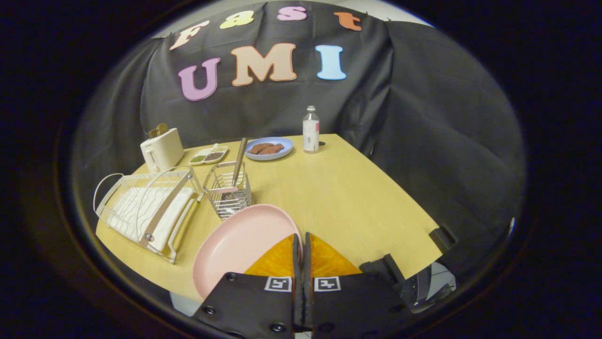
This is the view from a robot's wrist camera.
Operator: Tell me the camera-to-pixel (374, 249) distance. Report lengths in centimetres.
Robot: 21.7 centimetres
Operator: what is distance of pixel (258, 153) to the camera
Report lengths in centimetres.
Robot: 57.0 centimetres
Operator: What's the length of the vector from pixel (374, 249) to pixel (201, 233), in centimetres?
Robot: 33.9 centimetres
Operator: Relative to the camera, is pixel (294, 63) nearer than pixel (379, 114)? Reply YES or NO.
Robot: YES
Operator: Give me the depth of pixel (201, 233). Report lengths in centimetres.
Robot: 24.9 centimetres
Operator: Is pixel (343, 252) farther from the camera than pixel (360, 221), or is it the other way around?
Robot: pixel (360, 221)
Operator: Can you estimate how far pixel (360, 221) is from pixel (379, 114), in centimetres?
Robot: 86.3 centimetres
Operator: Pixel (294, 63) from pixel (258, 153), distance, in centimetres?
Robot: 63.8 centimetres
